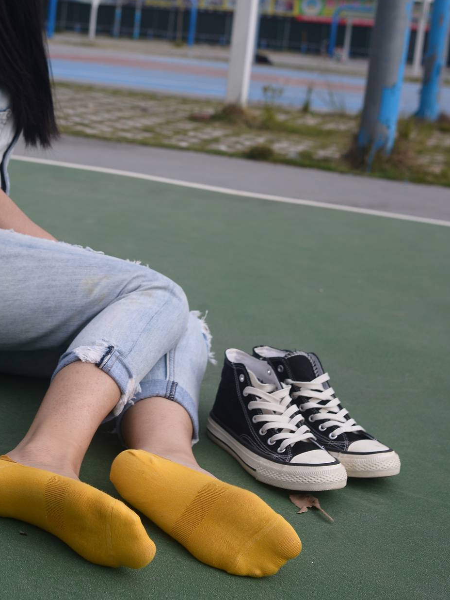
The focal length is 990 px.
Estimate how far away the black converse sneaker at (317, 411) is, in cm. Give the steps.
Edge pixels: (273, 347), (380, 477)
Actual span parallel to the image plane ≈ 25.0 cm
Span in the image = √((380 − 273)² + (477 − 347)²) = 168 px
Depth = focal length × actual span ÷ span in the image = 990 × 25.0 ÷ 168 = 147.3 cm
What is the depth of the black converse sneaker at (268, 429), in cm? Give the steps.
Edge pixels: (227, 349), (342, 488)
Actual span parallel to the image plane ≈ 25.9 cm
Span in the image = √((342 − 227)² + (488 − 349)²) = 180 px
Depth = focal length × actual span ÷ span in the image = 990 × 25.9 ÷ 180 = 142.4 cm
